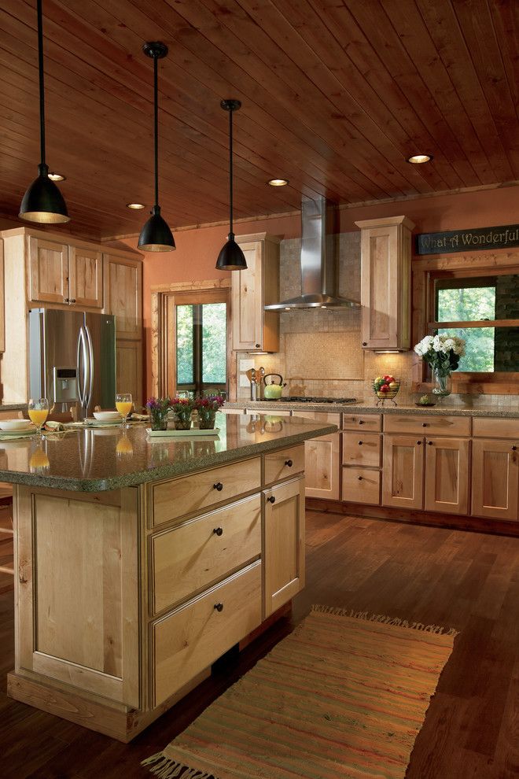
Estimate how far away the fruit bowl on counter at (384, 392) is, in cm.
524.2
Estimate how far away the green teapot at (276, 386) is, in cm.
561.9
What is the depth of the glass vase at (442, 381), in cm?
503.1
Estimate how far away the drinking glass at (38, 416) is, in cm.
256.1
